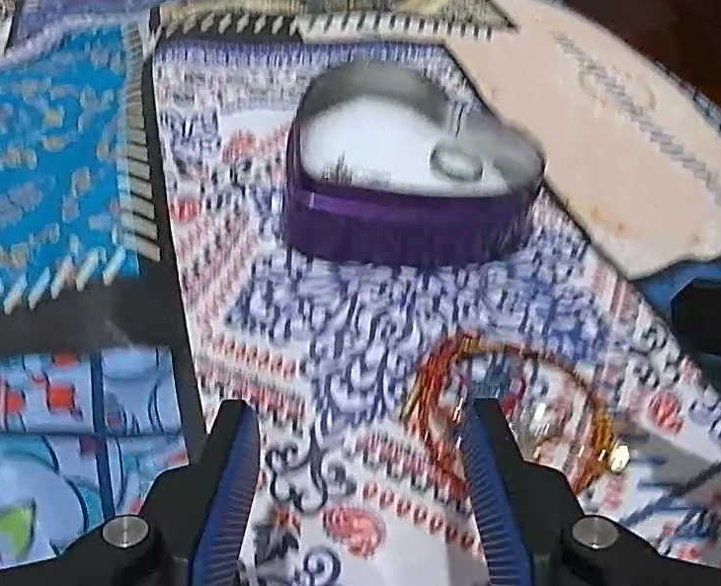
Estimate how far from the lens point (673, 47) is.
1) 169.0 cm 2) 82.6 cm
1)
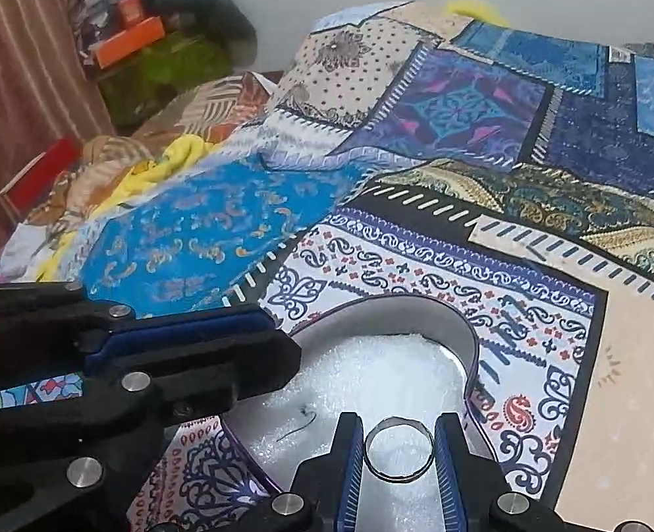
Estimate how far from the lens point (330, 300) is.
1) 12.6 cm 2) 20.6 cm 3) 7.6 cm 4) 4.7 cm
2)
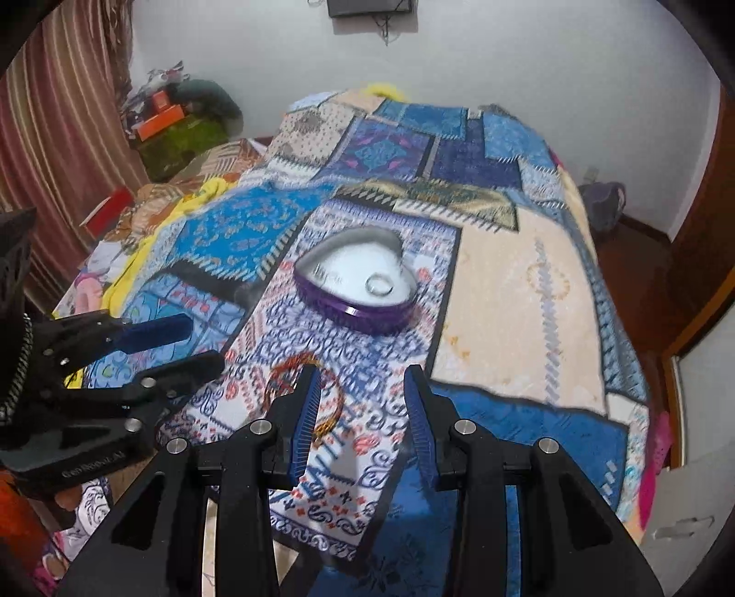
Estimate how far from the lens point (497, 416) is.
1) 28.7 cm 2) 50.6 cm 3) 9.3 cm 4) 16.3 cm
4)
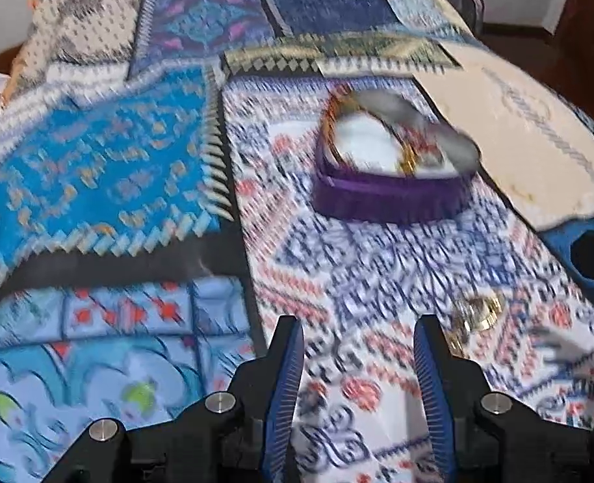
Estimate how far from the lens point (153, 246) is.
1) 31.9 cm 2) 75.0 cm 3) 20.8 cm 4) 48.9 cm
3)
